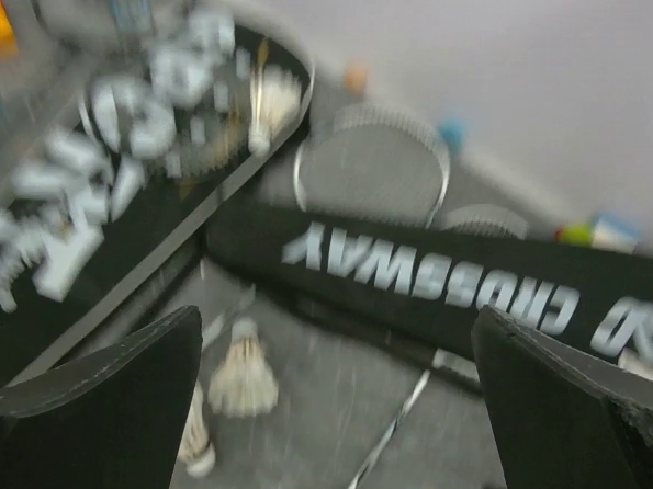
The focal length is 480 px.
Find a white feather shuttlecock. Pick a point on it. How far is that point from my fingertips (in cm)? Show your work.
Where the fingertips would meet: pixel (336, 313), depth: about 15.0 cm
White feather shuttlecock: pixel (273, 83), depth: about 62.6 cm
Forward = object depth - fingertip depth = 62.6 - 15.0 = 47.6 cm
Right of the fingertips: about -8.7 cm
Down from the fingertips: about -25.0 cm
Straight-line distance = sqrt(forward^2 + right^2 + down^2) = sqrt(47.6^2 + (-8.7)^2 + (-25.0)^2) = 54.5 cm
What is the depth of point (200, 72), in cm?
62.8
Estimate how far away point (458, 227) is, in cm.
62.2
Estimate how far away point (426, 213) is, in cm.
63.5
